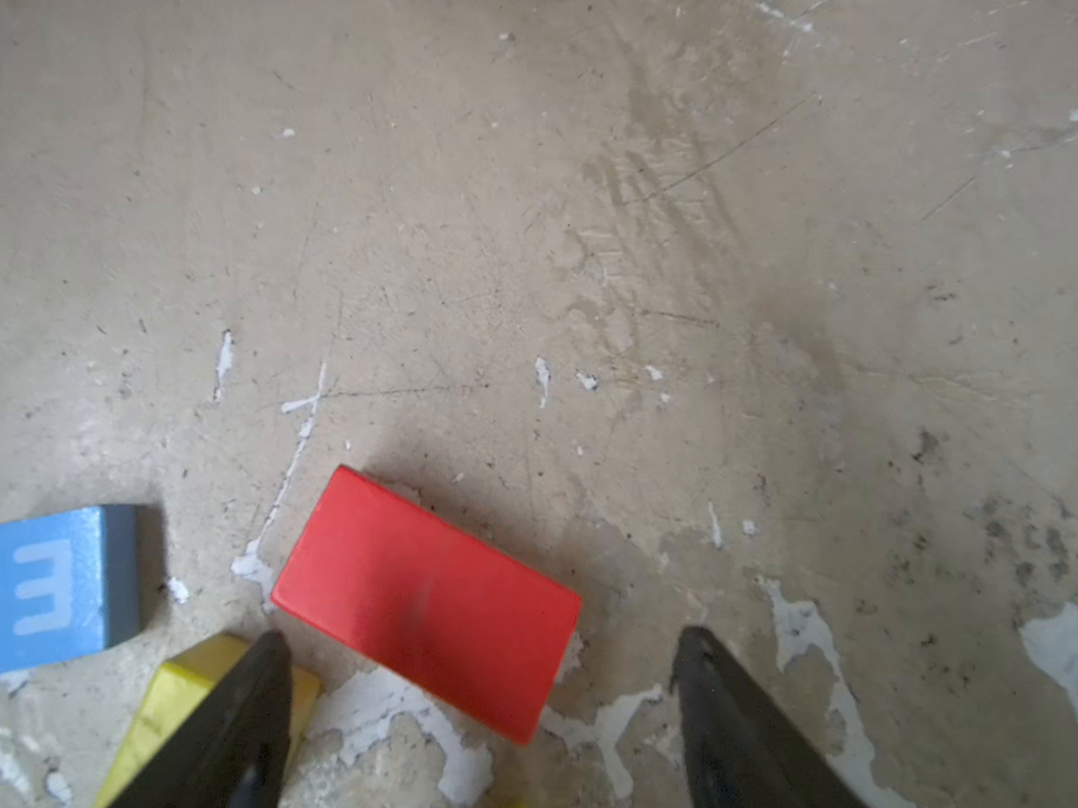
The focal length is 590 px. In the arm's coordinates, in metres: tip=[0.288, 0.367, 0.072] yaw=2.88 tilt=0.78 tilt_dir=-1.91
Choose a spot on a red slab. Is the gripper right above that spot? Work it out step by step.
Red slab: pixel (427, 602)
Where the gripper would land: (466, 634)
Error right in the picture: about -0.009 m
Error up in the picture: about 0.006 m
Picture right, in the arm's axes = (cos(yaw), sin(yaw)) = (cos(2.88), sin(2.88)) = (-0.966, 0.259)
Picture up, in the arm's axes = (-sin(yaw), cos(yaw)) = (-0.259, -0.966)
Move = error right * picture right + error up * picture up = -0.009 * (-0.966, 0.259) + 0.006 * (-0.259, -0.966) = (0.007, -0.008) m
Goal = tip + move = (0.288, 0.367) + (0.007, -0.008) = (0.295, 0.359) m
Distance to move = sqrt(0.007^2 + (-0.008)^2) = 0.011 m
Lined up (within 0.02 m)? 0.011 < 0.02, so yes
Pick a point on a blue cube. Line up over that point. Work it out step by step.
Blue cube: pixel (54, 589)
Where the gripper would land: (466, 634)
Error right in the picture: about -0.093 m
Error up in the picture: about 0.008 m
Picture right, in the arm's axes = (cos(yaw), sin(yaw)) = (cos(2.88), sin(2.88)) = (-0.966, 0.259)
Picture up, in the arm's axes = (-sin(yaw), cos(yaw)) = (-0.259, -0.966)
Move = error right * picture right + error up * picture up = -0.093 * (-0.966, 0.259) + 0.008 * (-0.259, -0.966) = (0.088, -0.032) m
Goal = tip + move = (0.288, 0.367) + (0.088, -0.032) = (0.376, 0.335) m
Distance to move = sqrt(0.088^2 + (-0.032)^2) = 0.094 m
Lined up before moving (within 0.02 m)? 0.094 >= 0.02, so no
